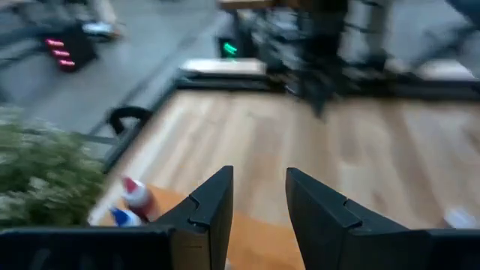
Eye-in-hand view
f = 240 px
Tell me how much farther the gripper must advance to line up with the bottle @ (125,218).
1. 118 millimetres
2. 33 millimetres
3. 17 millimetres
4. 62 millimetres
1
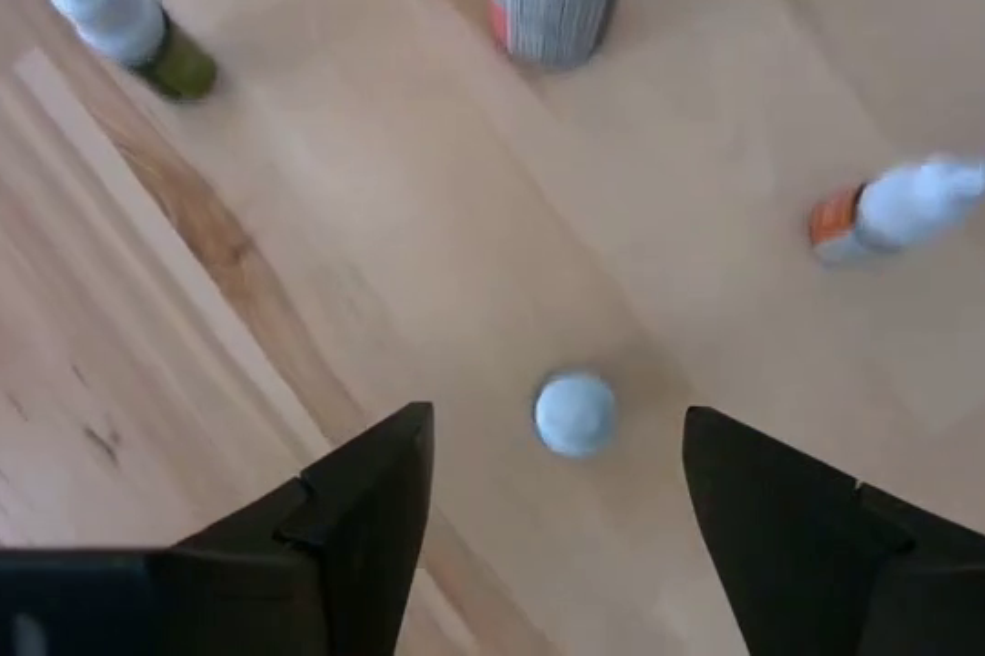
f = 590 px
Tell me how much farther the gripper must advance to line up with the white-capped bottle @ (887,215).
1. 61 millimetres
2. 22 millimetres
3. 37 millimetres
3
